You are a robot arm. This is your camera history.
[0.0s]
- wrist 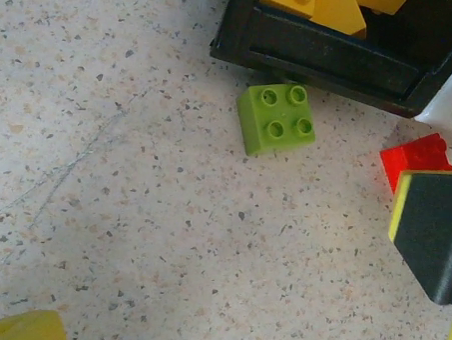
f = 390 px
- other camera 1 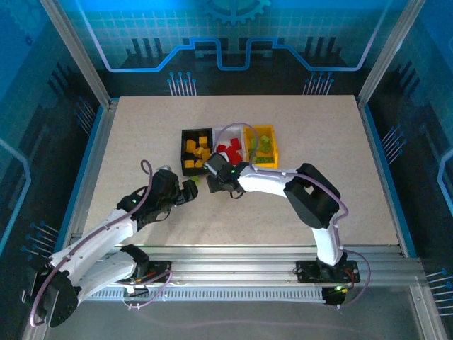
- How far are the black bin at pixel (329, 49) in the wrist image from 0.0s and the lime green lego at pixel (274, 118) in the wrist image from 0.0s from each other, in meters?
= 0.041
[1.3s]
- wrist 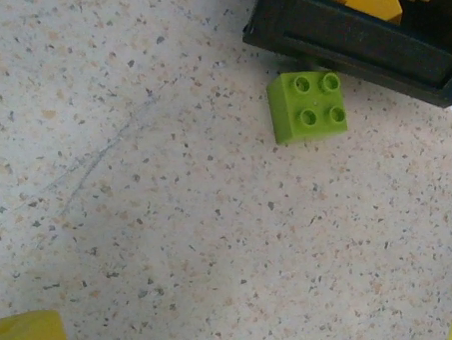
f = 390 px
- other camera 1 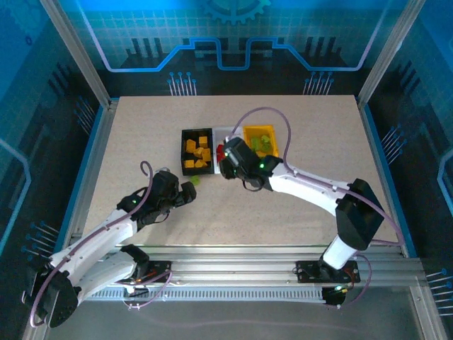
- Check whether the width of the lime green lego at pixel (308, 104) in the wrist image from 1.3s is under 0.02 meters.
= no
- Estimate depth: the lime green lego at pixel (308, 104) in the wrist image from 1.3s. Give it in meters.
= 0.187
